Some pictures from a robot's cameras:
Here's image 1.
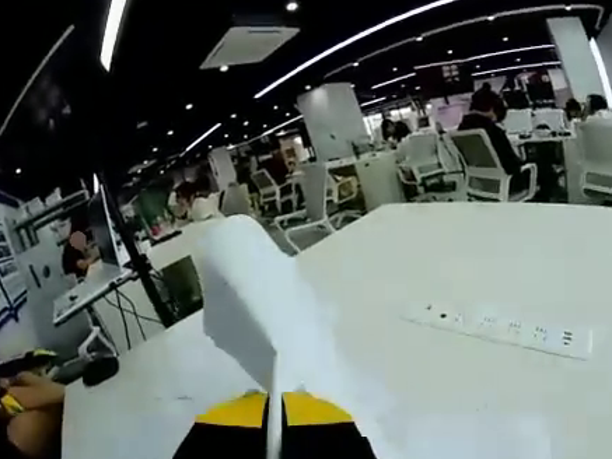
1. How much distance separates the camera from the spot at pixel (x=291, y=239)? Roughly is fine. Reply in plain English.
The camera is separated from the spot at pixel (x=291, y=239) by 7 feet.
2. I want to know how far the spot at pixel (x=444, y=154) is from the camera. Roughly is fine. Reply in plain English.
By my estimate, the spot at pixel (x=444, y=154) is 11 feet from the camera.
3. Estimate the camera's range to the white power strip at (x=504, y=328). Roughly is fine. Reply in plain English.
From the viewpoint of this photo, the white power strip at (x=504, y=328) is 1 foot away.
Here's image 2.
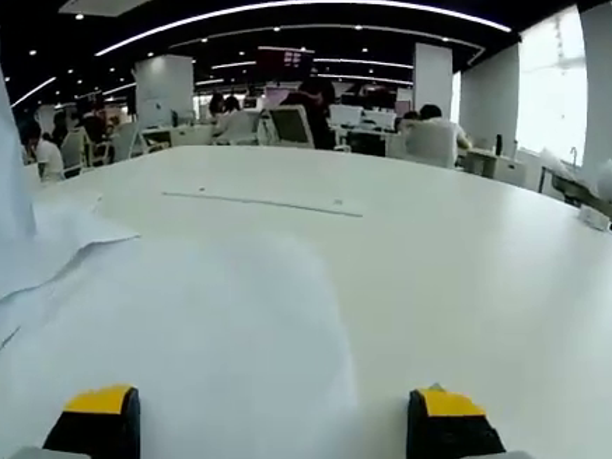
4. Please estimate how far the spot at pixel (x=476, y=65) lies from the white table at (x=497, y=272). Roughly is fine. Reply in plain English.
The straight-line distance between the spot at pixel (x=476, y=65) and the white table at (x=497, y=272) is 22 feet.
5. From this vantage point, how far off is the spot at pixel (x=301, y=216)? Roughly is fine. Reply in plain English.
The spot at pixel (x=301, y=216) lies at roughly 1 foot from the camera.
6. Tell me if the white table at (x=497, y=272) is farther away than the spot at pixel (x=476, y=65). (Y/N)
N
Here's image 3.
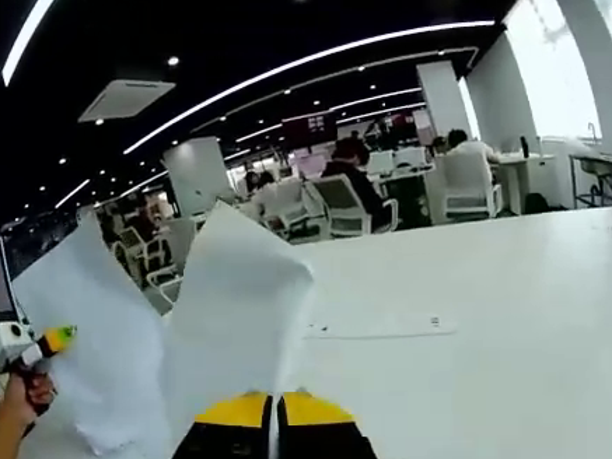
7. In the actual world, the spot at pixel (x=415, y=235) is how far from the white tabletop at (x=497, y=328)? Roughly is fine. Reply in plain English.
Between the spot at pixel (x=415, y=235) and the white tabletop at (x=497, y=328), the distance is 2 feet.
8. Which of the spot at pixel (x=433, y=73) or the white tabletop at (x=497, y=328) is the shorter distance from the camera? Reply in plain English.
Comparing the spot at pixel (x=433, y=73) and the white tabletop at (x=497, y=328), the smaller distance from the camera belongs to the white tabletop at (x=497, y=328).
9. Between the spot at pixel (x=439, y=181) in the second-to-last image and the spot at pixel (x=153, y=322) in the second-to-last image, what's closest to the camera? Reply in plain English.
Of the spot at pixel (x=439, y=181) in the second-to-last image and the spot at pixel (x=153, y=322) in the second-to-last image, the shallower in depth is the spot at pixel (x=153, y=322) in the second-to-last image.
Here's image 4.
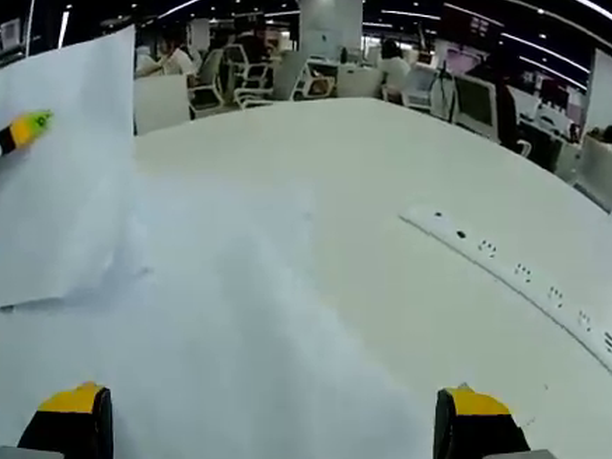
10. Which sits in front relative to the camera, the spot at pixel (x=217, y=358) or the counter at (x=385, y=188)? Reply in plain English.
In the comparison between the spot at pixel (x=217, y=358) and the counter at (x=385, y=188), the closer to the camera is the spot at pixel (x=217, y=358).
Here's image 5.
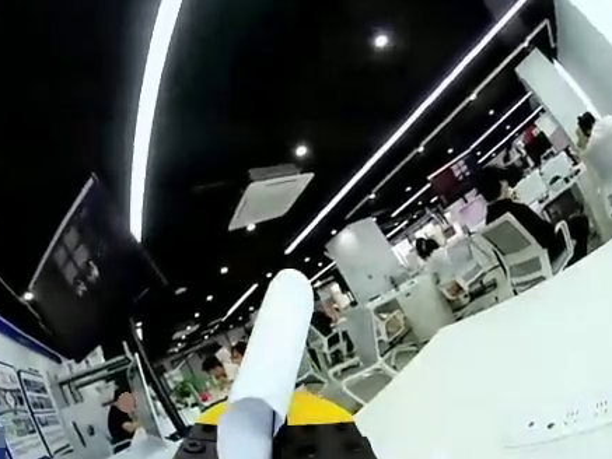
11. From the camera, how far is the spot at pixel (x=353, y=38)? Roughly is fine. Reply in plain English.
The distance from the camera to the spot at pixel (x=353, y=38) is 8 feet.
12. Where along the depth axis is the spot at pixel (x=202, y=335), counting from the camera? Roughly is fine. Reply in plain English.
Along the camera's viewing axis, the spot at pixel (x=202, y=335) is 18 feet out.
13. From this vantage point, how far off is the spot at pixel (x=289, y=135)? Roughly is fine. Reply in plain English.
The distance between the lens and the spot at pixel (x=289, y=135) is 11 feet.
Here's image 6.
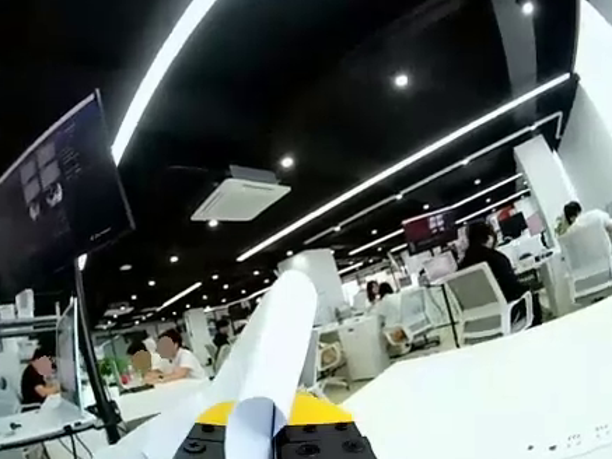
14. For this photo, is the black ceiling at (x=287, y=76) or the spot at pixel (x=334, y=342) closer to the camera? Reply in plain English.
Between the black ceiling at (x=287, y=76) and the spot at pixel (x=334, y=342), the one more in the foreground is the black ceiling at (x=287, y=76).
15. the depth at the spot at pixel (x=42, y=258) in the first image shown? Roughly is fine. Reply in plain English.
By my estimate, the spot at pixel (x=42, y=258) in the first image shown is 10 feet from the camera.
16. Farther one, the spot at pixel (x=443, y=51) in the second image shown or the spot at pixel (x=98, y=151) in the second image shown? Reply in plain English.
Comparing the spot at pixel (x=98, y=151) in the second image shown and the spot at pixel (x=443, y=51) in the second image shown, the more distant object is the spot at pixel (x=443, y=51) in the second image shown.
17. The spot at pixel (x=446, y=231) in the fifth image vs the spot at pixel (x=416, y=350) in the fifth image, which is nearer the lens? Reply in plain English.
In the depth comparison of the spot at pixel (x=446, y=231) in the fifth image and the spot at pixel (x=416, y=350) in the fifth image, the closer one is the spot at pixel (x=416, y=350) in the fifth image.
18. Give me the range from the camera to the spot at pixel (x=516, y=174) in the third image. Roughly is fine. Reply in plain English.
Measured from the camera, the spot at pixel (x=516, y=174) in the third image is 9 feet away.
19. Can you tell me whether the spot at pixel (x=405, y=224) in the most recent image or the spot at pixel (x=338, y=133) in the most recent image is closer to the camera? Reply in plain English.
Weighing the spot at pixel (x=405, y=224) in the most recent image against the spot at pixel (x=338, y=133) in the most recent image for camera distance, the nearer is the spot at pixel (x=405, y=224) in the most recent image.
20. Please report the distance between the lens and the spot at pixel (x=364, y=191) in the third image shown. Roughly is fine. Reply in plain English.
The depth of the spot at pixel (x=364, y=191) in the third image shown is 7 feet.
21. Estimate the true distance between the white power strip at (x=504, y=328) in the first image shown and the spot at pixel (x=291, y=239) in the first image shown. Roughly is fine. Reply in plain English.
The vector from the white power strip at (x=504, y=328) in the first image shown to the spot at pixel (x=291, y=239) in the first image shown has a length of 6 feet.
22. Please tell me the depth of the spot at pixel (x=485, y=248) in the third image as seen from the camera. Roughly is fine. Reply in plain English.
The spot at pixel (x=485, y=248) in the third image is at a depth of 2 feet.
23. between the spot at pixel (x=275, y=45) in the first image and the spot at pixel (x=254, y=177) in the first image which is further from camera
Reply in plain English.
Of the spot at pixel (x=275, y=45) in the first image and the spot at pixel (x=254, y=177) in the first image, the one farther from the camera is the spot at pixel (x=254, y=177) in the first image.
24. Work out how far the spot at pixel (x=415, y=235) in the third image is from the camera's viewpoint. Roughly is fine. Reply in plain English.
Relative to the camera, the spot at pixel (x=415, y=235) in the third image sits at a depth of 3 feet.
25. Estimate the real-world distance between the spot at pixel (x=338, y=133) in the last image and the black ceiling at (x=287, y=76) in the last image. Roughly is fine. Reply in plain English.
A straight line from the spot at pixel (x=338, y=133) in the last image to the black ceiling at (x=287, y=76) in the last image would be 4 feet long.
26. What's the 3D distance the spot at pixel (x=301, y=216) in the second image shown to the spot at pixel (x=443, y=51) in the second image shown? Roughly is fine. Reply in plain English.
The actual distance between the spot at pixel (x=301, y=216) in the second image shown and the spot at pixel (x=443, y=51) in the second image shown is close to 20 feet.
